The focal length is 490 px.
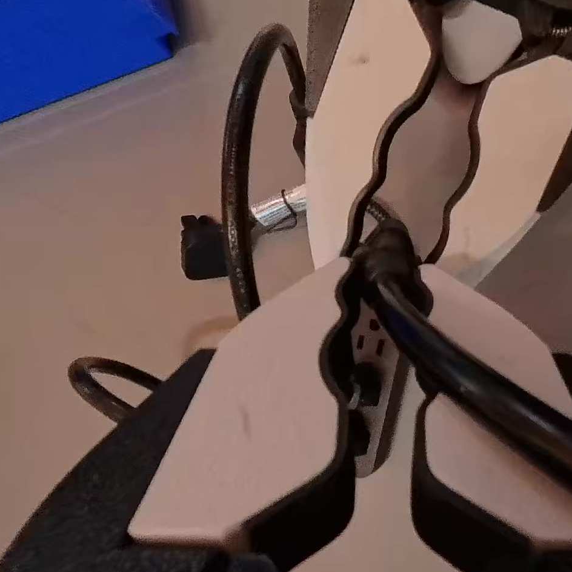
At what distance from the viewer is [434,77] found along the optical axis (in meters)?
0.143

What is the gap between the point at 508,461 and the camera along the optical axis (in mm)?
67

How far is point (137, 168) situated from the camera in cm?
38.0

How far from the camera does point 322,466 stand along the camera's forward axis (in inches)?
2.77

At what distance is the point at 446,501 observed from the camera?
0.210 ft

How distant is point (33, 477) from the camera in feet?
1.270

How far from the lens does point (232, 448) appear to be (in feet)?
0.249
